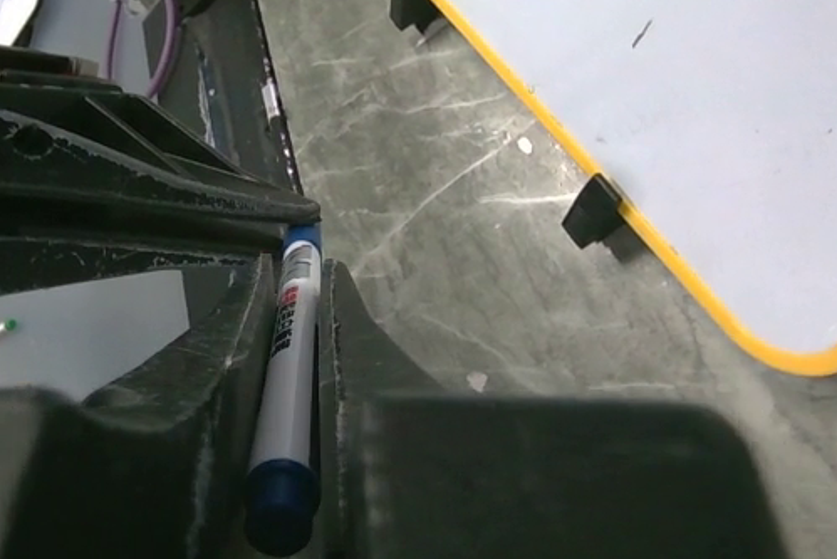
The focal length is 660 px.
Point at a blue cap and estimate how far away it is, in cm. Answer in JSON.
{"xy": [280, 485], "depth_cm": 8.3}
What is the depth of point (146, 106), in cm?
21.9
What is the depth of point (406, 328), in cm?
32.0
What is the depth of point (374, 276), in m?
0.340
